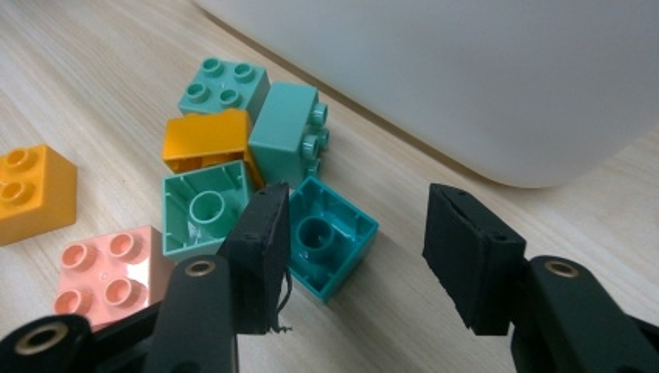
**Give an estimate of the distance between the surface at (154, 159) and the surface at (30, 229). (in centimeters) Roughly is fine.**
The real-world distance between the surface at (154, 159) and the surface at (30, 229) is approximately 6 centimetres.

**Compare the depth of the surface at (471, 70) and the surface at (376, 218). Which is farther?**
Ranking the surface at (471, 70) and the surface at (376, 218) by depth, the farther comes out as the surface at (376, 218).

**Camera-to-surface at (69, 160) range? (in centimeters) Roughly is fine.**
From where the picture was taken, the surface at (69, 160) is about 15 centimetres away.

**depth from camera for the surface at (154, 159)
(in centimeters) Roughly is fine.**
In this image, the depth of the surface at (154, 159) is roughly 16 centimetres.

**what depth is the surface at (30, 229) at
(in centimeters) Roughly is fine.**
In camera coordinates, the surface at (30, 229) has a depth of 14 centimetres.

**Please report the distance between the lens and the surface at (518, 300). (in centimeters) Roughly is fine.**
The estimated depth of the surface at (518, 300) from the camera is 7 centimetres.

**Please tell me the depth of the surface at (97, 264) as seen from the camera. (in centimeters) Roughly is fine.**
The camera sees the surface at (97, 264) at a depth of 12 centimetres.

